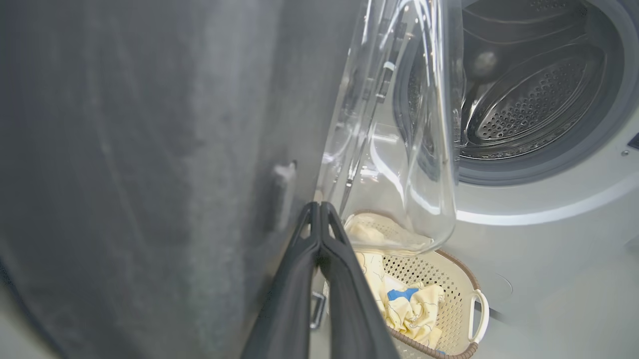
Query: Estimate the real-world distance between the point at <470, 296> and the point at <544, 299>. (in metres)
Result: about 0.175 metres
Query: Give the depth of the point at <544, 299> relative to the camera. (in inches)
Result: about 19.1 inches
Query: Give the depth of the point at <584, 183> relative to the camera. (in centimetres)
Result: about 36.9 centimetres
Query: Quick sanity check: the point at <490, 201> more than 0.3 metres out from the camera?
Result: yep
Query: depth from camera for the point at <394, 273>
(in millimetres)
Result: about 600 millimetres
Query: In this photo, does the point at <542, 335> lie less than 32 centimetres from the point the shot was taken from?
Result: nope
